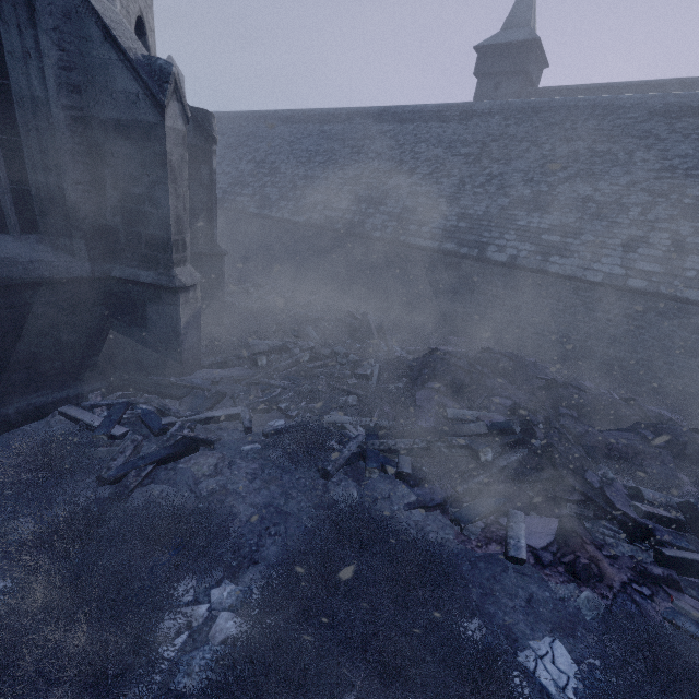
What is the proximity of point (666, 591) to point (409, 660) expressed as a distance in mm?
3555

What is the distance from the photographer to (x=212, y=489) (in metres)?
4.85

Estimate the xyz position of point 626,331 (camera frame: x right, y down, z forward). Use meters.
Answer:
(7.85, -0.51, 9.91)

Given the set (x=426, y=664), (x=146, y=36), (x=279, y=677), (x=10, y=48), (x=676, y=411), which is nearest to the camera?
(x=279, y=677)

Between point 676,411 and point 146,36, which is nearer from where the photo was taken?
point 146,36

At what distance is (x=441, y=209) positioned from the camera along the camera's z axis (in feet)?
44.1

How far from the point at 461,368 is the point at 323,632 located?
20.7 ft

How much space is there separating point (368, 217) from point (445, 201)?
310 cm

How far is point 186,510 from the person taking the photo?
13.8 ft

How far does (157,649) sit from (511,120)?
63.8ft

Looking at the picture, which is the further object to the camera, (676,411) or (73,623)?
(676,411)

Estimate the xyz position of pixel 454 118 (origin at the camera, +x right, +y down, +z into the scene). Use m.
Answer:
(5.04, -11.05, 16.72)

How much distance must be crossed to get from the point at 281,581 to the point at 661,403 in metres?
10.6

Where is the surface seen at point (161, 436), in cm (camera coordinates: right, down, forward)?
(-311, 143, 576)

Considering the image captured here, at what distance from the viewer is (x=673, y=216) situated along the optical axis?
10.1m

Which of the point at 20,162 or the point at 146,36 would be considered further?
the point at 146,36

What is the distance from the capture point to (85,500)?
416 centimetres

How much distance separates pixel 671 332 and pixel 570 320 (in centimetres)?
231

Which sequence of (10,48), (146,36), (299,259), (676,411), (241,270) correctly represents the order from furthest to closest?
(241,270), (299,259), (676,411), (146,36), (10,48)

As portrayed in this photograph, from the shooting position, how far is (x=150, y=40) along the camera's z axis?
6.53 metres

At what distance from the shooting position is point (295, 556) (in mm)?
4047

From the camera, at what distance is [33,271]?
5.12m

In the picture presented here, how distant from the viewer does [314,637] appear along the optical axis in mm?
3180
